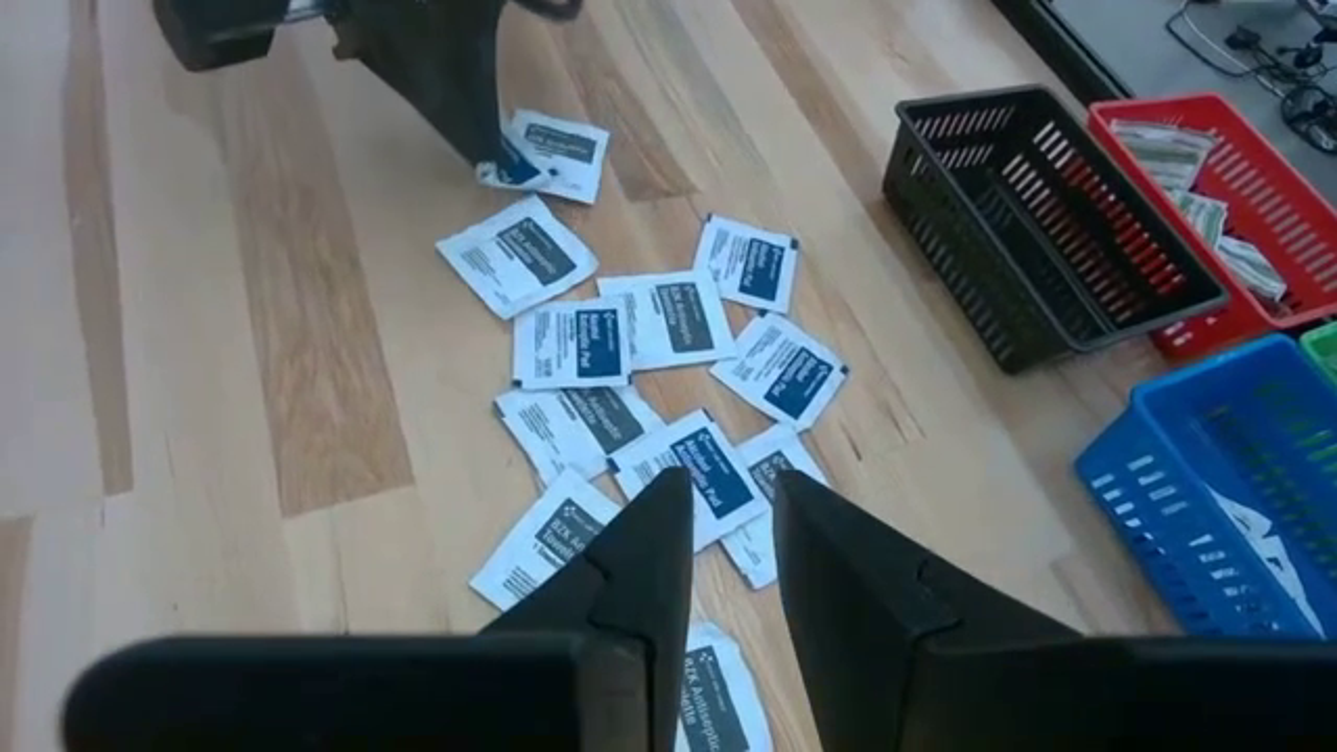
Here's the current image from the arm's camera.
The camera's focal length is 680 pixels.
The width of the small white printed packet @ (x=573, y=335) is 49 millimetres.
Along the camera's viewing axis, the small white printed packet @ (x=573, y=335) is 299 millimetres out.
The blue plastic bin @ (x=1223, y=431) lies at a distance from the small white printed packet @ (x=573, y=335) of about 330 millimetres.
